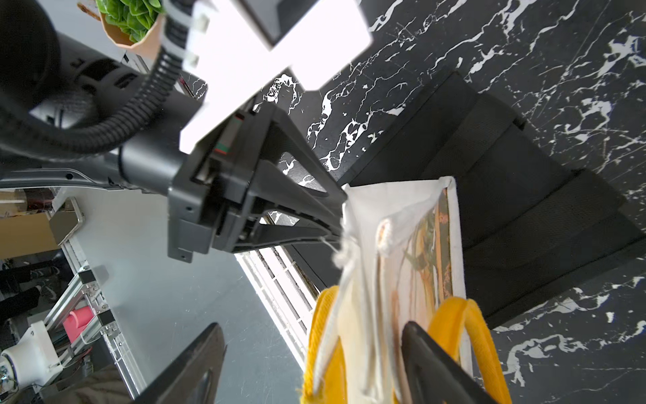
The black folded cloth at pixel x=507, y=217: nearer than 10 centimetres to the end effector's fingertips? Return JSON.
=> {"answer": false}
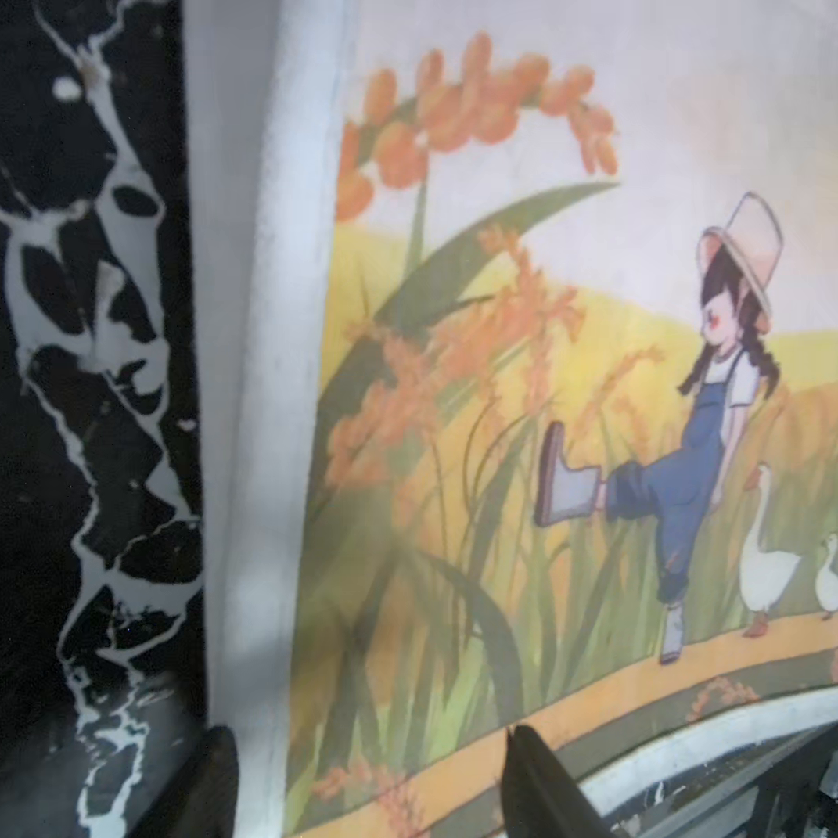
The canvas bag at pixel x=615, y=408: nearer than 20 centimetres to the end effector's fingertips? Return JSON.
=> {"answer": true}
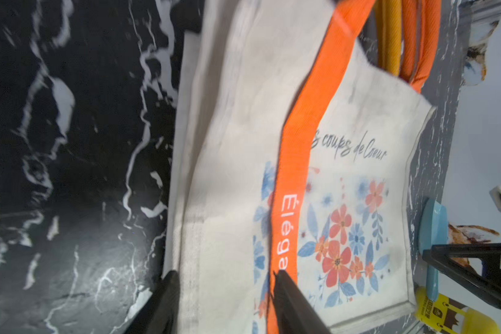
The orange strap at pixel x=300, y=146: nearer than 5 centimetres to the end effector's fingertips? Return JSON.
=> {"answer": false}
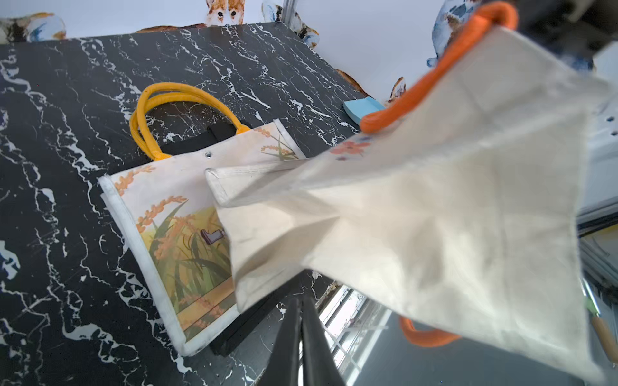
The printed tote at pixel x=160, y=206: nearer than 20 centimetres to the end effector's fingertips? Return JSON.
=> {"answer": false}
